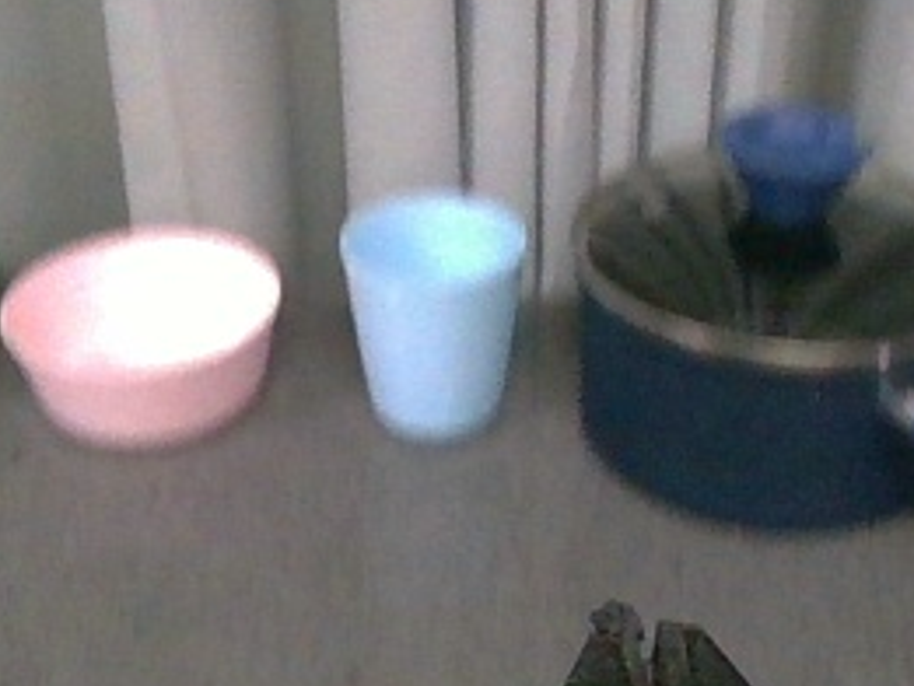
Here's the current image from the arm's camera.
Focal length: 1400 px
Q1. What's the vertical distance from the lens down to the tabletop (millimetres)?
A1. roughly 343 mm

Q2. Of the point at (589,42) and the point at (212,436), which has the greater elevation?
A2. the point at (589,42)

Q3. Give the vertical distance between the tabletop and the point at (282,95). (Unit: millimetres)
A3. roughly 96 mm

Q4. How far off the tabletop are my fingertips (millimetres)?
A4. roughly 272 mm

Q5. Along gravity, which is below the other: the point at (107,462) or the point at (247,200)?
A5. the point at (107,462)

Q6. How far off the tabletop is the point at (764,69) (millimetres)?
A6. roughly 128 mm

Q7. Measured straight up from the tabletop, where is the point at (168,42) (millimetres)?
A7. roughly 134 mm

